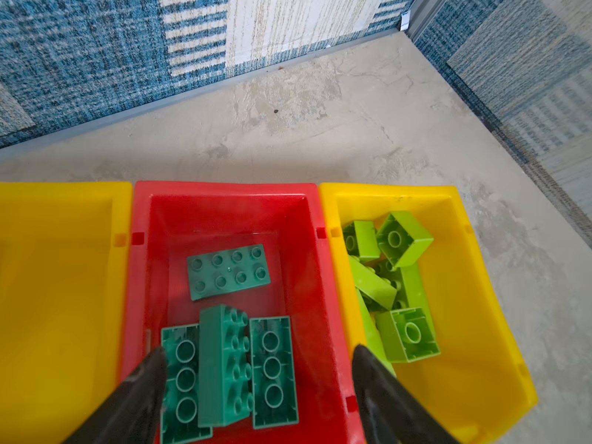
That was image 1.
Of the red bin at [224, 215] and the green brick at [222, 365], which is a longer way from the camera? The red bin
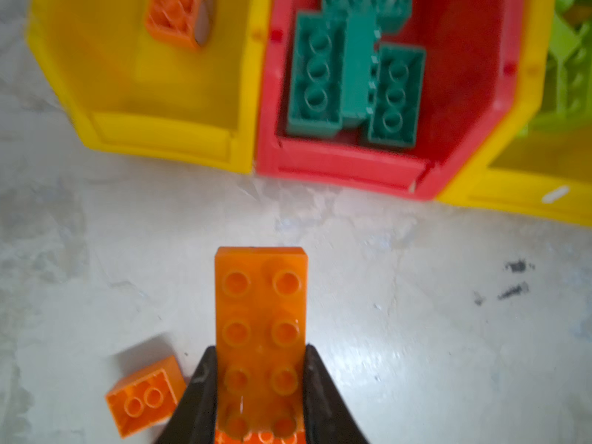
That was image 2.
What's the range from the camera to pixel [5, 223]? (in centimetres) Roughly 17.1cm
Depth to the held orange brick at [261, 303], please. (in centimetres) Roughly 8.3cm
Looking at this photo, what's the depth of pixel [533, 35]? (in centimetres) Roughly 13.3cm
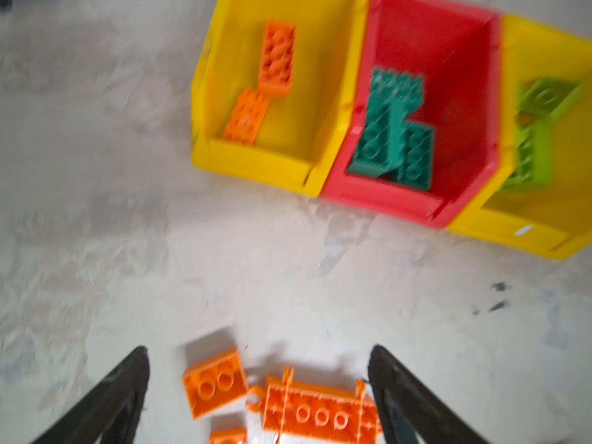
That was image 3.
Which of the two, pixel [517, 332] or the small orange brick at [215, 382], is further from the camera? Pixel [517, 332]
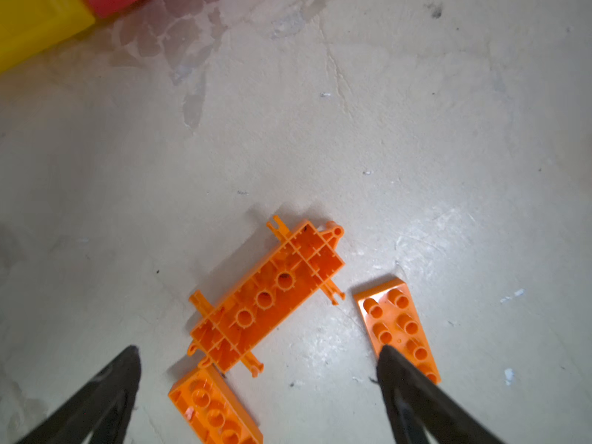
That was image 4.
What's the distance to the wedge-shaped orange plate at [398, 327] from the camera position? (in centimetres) Roughly 16.8cm
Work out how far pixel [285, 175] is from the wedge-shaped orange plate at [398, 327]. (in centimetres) Roughly 11.3cm
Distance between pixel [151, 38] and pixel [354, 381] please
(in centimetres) Roughly 25.2cm
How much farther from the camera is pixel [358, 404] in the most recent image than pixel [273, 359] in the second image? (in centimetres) 9.7cm
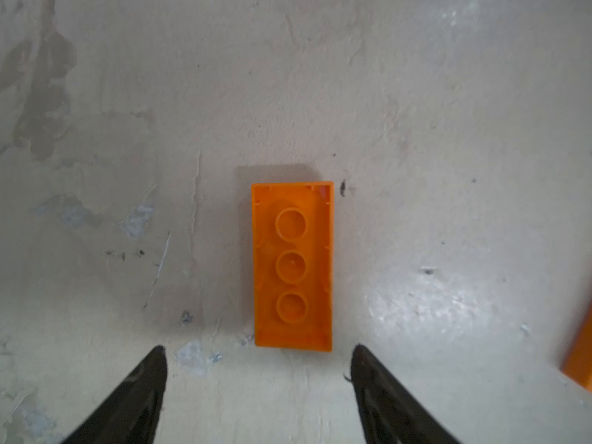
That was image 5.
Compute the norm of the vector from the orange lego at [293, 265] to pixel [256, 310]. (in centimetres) Roughly 2.3cm
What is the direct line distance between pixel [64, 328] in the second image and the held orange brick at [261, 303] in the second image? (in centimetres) Roughly 20.9cm
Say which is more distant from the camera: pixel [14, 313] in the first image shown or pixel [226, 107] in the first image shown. Pixel [226, 107] in the first image shown
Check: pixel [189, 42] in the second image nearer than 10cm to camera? No
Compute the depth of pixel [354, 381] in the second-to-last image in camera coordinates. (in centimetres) Roughly 17.9cm
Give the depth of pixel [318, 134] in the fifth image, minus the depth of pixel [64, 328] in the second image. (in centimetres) -7.2cm
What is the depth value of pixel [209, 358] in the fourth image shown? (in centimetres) Roughly 14.6cm
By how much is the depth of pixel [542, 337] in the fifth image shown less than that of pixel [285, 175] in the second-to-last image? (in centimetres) 4.4cm
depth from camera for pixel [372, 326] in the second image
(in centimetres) Roughly 21.0cm
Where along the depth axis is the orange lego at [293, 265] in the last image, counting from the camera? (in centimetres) Roughly 10.1cm
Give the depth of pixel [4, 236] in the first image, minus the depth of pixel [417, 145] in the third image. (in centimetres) -11.9cm
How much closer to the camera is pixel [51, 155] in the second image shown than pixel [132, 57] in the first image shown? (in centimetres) 4.1cm
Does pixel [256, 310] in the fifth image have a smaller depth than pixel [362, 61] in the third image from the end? Yes
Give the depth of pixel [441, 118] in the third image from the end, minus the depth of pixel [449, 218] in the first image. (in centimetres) 5.6cm
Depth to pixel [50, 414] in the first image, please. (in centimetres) Roughly 14.4cm
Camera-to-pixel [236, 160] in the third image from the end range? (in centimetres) Roughly 21.1cm
